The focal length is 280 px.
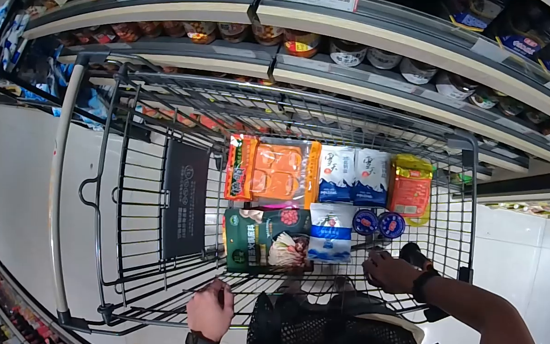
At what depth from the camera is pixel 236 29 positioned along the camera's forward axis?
513mm

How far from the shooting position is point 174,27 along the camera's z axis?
54.6 centimetres

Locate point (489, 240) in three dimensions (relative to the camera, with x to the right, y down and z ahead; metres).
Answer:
(1.005, 0.330, 1.028)

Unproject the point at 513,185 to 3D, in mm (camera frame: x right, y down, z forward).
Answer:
(833, 39, 732)

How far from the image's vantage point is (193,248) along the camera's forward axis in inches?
25.75

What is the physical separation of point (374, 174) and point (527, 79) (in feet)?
1.62

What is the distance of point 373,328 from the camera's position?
1.241 ft

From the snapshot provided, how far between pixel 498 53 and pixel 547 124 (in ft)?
1.09

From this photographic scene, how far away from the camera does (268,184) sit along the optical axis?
80.9 centimetres

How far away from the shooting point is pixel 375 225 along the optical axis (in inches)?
25.13

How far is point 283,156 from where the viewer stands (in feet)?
2.61

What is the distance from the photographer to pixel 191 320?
0.43 meters

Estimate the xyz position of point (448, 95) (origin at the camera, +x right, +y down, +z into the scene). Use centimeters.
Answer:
(32.8, -15.7, 45.9)

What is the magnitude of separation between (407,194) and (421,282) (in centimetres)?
30.9

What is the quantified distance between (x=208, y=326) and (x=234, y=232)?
0.38m

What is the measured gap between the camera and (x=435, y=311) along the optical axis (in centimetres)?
41.5
